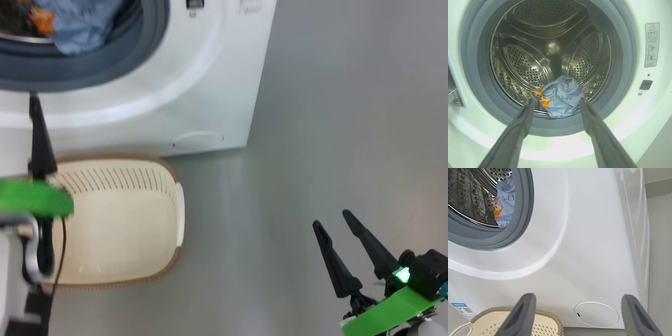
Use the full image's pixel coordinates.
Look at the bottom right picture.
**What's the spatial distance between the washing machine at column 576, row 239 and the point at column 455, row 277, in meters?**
0.373

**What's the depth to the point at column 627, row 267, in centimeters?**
37.8

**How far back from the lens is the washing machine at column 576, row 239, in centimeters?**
37.3

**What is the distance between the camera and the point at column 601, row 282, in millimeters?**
421

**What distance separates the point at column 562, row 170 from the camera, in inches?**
12.7

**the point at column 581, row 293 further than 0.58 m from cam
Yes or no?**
No

